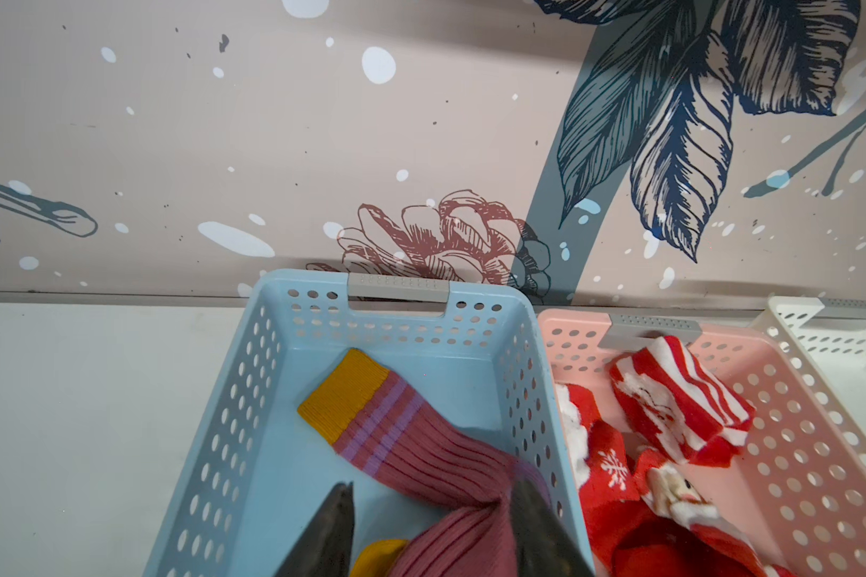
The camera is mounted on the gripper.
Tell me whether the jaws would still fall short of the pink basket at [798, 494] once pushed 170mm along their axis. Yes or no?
No.
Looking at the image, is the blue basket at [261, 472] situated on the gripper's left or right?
Left.
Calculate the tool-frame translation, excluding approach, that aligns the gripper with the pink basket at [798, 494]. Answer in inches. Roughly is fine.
11in right, then 6in down.
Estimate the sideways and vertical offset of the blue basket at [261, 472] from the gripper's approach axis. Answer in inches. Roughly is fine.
5in left, then 5in down.
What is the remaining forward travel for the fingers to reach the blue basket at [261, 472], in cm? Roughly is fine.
11cm.
